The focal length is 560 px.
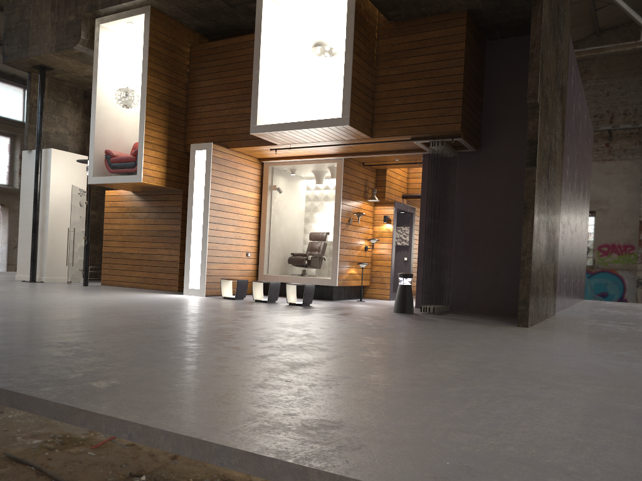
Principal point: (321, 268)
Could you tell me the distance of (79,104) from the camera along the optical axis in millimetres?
14671

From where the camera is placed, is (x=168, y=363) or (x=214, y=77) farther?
(x=214, y=77)

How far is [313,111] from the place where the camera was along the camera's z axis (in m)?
11.4

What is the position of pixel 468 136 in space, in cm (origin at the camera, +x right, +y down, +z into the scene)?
(255, -228, 959)

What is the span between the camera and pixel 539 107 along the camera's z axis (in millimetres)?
7994

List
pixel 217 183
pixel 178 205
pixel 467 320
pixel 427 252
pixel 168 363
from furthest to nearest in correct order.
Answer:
pixel 178 205 > pixel 217 183 > pixel 427 252 > pixel 467 320 > pixel 168 363

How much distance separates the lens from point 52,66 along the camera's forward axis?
12957mm

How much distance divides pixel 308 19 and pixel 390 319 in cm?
649

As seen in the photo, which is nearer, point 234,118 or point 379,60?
point 379,60

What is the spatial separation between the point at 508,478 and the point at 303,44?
10659mm

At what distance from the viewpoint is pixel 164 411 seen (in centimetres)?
274

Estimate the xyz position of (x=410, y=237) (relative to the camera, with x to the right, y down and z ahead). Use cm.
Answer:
(227, -77, 1401)

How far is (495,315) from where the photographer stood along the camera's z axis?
10058 mm

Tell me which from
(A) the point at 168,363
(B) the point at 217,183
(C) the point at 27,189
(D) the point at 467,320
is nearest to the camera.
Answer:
(A) the point at 168,363

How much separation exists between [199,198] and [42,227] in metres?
4.77

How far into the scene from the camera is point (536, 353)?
543 centimetres

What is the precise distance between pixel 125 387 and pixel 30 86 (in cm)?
1291

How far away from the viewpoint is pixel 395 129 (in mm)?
9688

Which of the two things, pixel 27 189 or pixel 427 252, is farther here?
pixel 27 189

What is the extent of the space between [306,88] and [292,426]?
9.90m

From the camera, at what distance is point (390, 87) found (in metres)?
9.75

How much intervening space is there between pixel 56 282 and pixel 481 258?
9.86 meters

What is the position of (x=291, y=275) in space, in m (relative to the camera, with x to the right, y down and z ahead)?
(-0.68, 0.16, 12.97)
